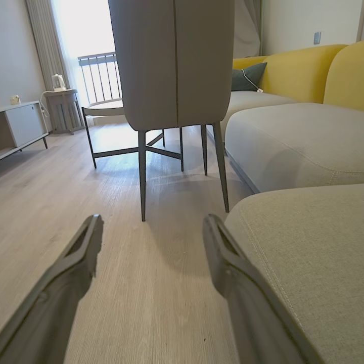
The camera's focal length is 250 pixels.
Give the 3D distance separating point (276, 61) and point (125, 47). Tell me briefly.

Looks like 187.6 centimeters.

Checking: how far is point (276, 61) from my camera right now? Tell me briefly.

About 227.9 centimeters from the camera.

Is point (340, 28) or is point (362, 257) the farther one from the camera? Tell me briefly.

That would be point (340, 28).

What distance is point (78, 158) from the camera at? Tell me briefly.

Depth: 217.3 centimeters.

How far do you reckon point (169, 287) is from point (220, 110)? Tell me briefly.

Roughly 67.3 centimeters in a straight line.

